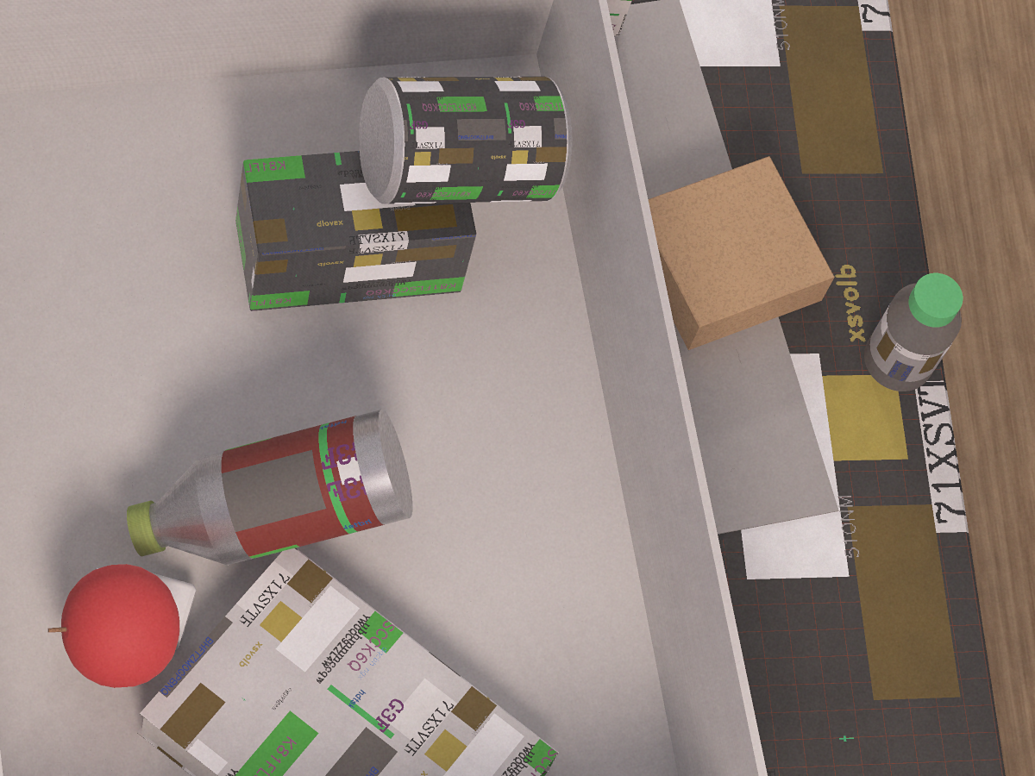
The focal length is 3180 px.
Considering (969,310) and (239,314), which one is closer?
(239,314)

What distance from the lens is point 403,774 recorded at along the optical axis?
1.786 metres

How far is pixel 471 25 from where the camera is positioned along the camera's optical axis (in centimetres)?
198.2

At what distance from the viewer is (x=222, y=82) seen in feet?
6.523

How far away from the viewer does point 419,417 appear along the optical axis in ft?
6.283

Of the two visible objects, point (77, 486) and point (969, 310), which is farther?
point (969, 310)

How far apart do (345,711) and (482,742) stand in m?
0.080

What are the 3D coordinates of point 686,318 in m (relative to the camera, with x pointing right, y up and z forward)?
(0.104, 0.043, 1.947)

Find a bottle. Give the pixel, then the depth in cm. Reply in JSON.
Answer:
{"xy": [281, 493], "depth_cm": 178.5}

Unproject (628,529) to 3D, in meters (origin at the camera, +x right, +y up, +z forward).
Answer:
(0.066, -0.085, 1.906)

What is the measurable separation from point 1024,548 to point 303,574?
43.40 inches

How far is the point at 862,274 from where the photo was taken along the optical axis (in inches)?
79.00

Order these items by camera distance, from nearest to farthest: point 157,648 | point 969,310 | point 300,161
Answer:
point 157,648 → point 300,161 → point 969,310

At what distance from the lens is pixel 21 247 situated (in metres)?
1.921

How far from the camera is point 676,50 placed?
2052 mm

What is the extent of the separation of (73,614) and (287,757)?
144 millimetres

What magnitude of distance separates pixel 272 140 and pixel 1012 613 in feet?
3.355

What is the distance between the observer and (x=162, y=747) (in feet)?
5.914
